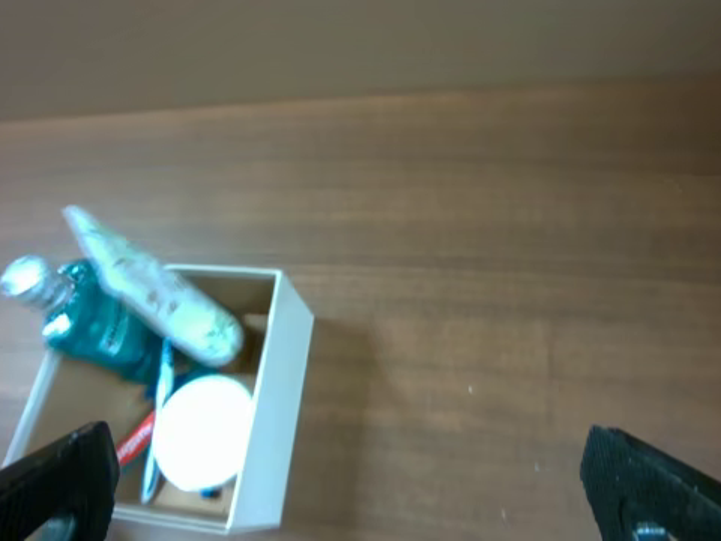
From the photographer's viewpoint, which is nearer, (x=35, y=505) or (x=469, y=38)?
(x=35, y=505)

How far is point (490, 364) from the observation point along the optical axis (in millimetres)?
426

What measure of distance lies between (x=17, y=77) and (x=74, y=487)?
704 mm

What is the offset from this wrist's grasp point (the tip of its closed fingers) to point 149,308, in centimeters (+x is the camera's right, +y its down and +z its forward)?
(-14.6, -0.8, 24.2)

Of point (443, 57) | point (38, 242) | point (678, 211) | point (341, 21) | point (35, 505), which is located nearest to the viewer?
point (35, 505)

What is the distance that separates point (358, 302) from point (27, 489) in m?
0.406

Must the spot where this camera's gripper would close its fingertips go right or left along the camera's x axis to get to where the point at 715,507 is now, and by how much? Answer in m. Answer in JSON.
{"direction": "right", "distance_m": 0.046}

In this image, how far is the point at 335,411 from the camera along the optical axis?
43.1cm

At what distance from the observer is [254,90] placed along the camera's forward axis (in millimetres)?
598

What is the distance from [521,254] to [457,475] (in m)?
0.209

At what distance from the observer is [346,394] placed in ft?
1.430

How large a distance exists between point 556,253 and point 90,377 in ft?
1.441

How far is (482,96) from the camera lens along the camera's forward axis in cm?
55.7

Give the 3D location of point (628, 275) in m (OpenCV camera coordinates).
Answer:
(0.244, 0.005, 0.439)

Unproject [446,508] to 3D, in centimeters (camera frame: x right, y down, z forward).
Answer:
(6.8, 18.8, 38.2)

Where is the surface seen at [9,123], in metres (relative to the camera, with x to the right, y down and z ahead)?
(-0.496, -0.207, 0.684)

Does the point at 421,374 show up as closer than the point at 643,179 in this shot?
Yes

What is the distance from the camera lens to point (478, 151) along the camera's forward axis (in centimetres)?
52.6

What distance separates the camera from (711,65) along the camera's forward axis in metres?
0.510

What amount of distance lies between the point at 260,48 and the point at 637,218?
0.431 metres

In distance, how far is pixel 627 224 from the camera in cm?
46.0

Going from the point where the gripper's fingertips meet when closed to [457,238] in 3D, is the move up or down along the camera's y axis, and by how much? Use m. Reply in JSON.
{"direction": "up", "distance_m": 0.067}

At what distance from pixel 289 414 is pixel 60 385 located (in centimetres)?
18.7

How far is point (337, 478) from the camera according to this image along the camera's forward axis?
406 millimetres

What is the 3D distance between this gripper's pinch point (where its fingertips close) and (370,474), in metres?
0.337

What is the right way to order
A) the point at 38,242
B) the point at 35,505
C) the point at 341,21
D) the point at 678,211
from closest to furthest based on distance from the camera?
the point at 35,505
the point at 678,211
the point at 341,21
the point at 38,242

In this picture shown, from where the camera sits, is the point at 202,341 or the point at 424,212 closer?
the point at 202,341
